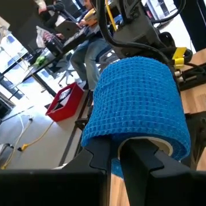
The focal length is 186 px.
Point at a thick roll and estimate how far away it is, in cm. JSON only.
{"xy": [137, 97], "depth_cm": 9.4}
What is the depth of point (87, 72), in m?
2.607
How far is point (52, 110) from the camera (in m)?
2.755
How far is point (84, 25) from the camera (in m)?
2.130
